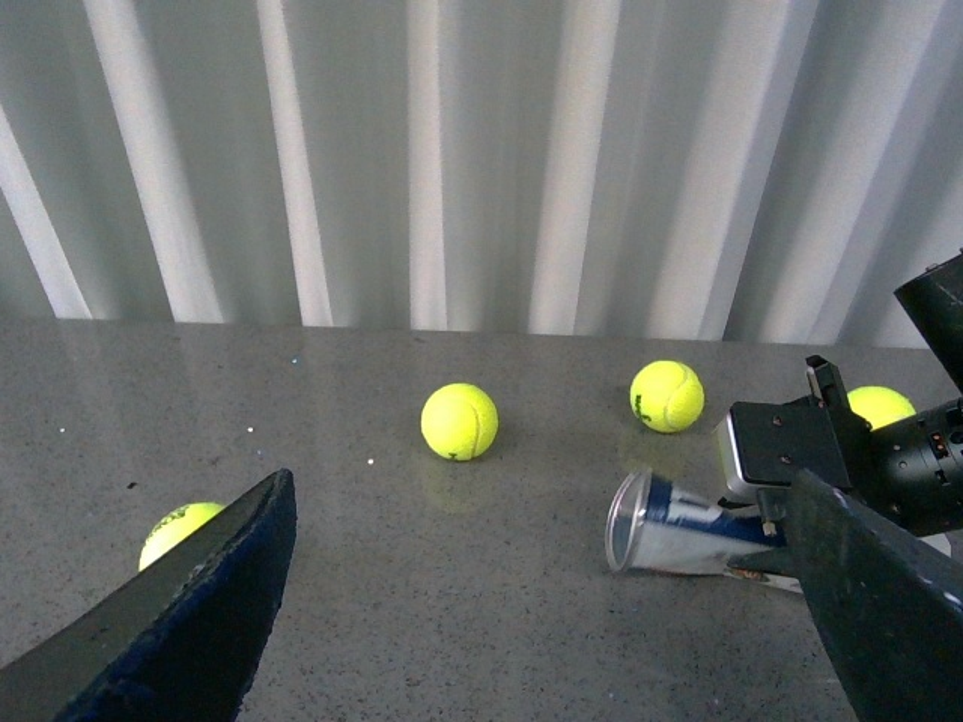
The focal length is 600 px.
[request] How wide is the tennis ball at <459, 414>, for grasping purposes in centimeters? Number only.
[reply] 6.5
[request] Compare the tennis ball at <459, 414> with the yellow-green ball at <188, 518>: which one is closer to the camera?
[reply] yellow-green ball
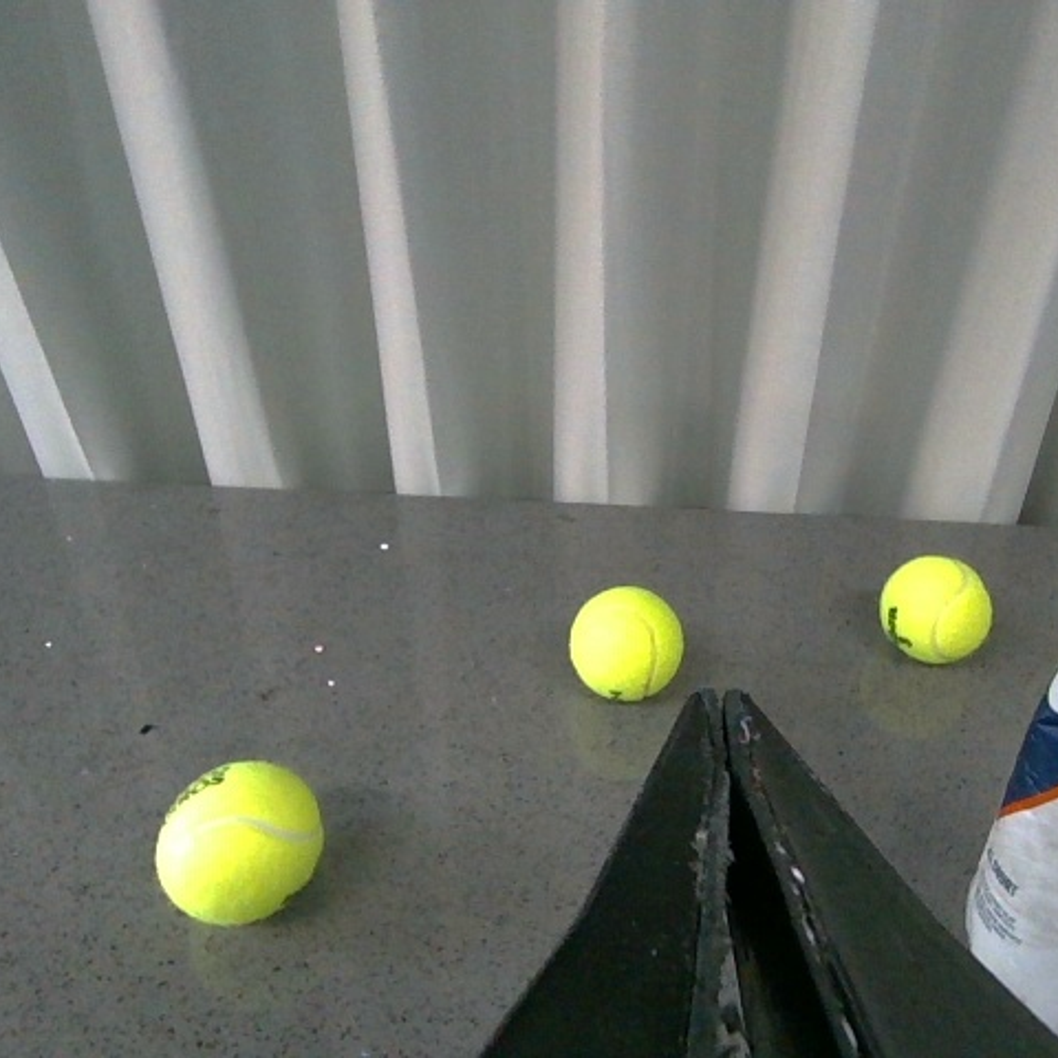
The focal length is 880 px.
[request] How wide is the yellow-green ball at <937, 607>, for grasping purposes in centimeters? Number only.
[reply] 6.6
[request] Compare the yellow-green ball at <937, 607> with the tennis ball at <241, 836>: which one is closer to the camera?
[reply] tennis ball
